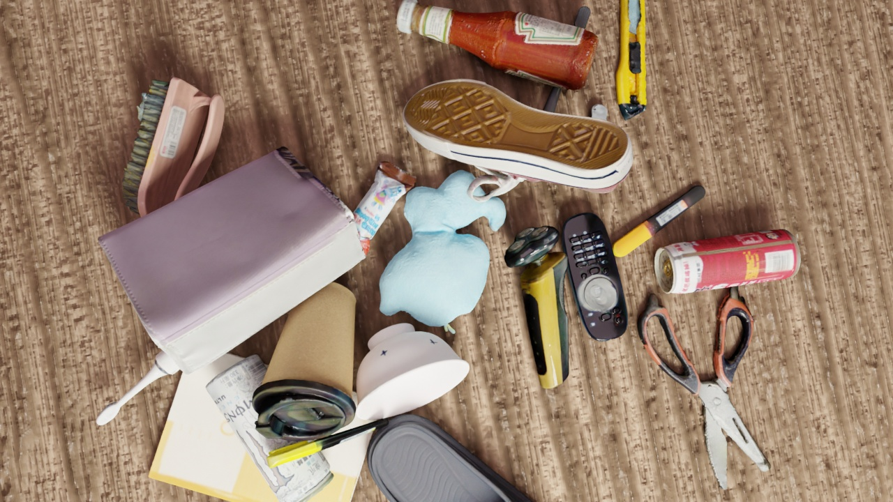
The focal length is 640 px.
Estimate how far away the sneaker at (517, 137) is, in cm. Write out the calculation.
Opposite edges: (403, 108), (625, 178)
Physical span across the line of sight: about 23.2 cm
Apparent span = sqrt((625 - 403)^2 + (178 - 108)^2) = 233 px
Depth = focal length * physical span / apparent span = 640 * 23.2 / 233 = 63.7 cm
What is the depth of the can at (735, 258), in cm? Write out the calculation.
Opposite edges: (654, 271), (800, 251)
Physical span across the line of sight: about 15.4 cm
Apparent span = sqrt((800 - 654)^2 + (271 - 251)^2) = 147 px
Depth = focal length * physical span / apparent span = 640 * 15.4 / 147 = 67.0 cm
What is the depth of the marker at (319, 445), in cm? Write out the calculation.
Opposite edges: (267, 461), (387, 420)
Physical span across the line of sight: about 12.2 cm
Apparent span = sqrt((387 - 267)^2 + (461 - 420)^2) = 127 px
Depth = focal length * physical span / apparent span = 640 * 12.2 / 127 = 61.5 cm
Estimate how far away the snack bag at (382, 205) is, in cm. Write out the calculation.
Opposite edges: (414, 176), (363, 251)
Physical span across the line of sight: about 9.4 cm
Apparent span = sqrt((414 - 363)^2 + (251 - 176)^2) = 91 px
Depth = focal length * physical span / apparent span = 640 * 9.4 / 91 = 66.1 cm
